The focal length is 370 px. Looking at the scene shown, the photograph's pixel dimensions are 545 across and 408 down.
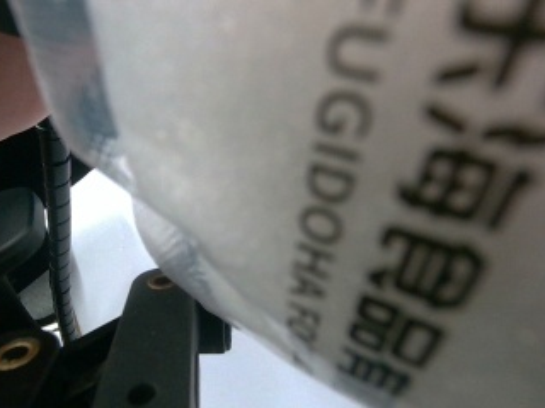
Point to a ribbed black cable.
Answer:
(60, 247)

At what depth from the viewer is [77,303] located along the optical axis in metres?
0.316

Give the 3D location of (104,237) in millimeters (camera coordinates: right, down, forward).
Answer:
(-164, 32, 353)

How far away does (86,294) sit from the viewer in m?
0.318

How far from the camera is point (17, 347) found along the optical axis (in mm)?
69

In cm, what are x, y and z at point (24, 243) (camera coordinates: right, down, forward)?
(-17.9, 2.9, 25.7)

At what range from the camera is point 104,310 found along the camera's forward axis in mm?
299

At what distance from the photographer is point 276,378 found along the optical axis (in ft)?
0.705

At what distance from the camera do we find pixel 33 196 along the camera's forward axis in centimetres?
29.2

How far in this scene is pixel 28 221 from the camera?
10.48 inches

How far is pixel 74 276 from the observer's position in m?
0.338
